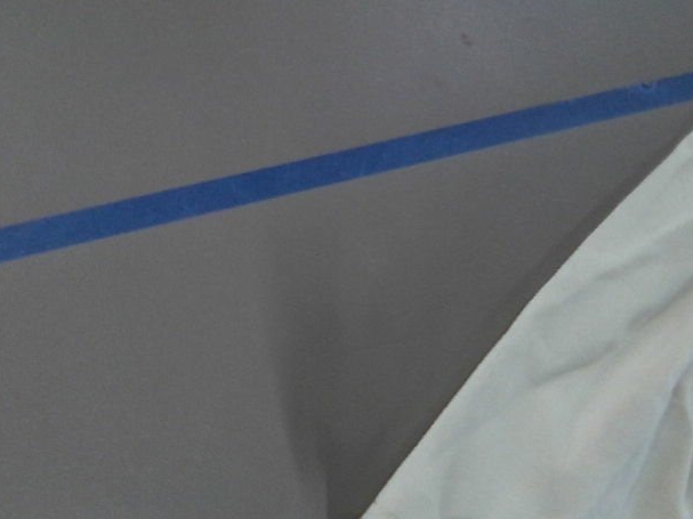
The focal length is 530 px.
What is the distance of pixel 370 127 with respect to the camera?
173 millimetres

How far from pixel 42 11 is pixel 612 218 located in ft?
0.63

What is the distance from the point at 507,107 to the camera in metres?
0.18

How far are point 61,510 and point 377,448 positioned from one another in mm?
93

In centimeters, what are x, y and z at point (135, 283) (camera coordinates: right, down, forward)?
(-6.3, 0.7, 15.9)

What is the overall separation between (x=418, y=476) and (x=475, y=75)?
13.1 cm

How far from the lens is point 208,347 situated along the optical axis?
160 mm

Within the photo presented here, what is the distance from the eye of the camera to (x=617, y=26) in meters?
0.19

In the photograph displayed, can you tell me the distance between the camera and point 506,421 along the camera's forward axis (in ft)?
0.54

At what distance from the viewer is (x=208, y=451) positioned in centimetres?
15.7

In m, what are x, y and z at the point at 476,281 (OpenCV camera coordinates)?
(0.042, 0.007, 0.172)

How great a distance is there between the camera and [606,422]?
0.17m

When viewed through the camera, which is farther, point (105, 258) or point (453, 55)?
point (453, 55)

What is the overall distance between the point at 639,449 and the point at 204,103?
0.18 meters

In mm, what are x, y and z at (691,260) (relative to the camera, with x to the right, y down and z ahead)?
(116, 0, 178)

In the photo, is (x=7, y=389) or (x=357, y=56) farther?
(x=357, y=56)

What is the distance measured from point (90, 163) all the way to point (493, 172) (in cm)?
12.7

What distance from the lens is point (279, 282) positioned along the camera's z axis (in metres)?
0.16

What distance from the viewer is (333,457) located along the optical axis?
6.35 inches

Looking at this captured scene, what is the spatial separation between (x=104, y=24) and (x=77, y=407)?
4.59 inches
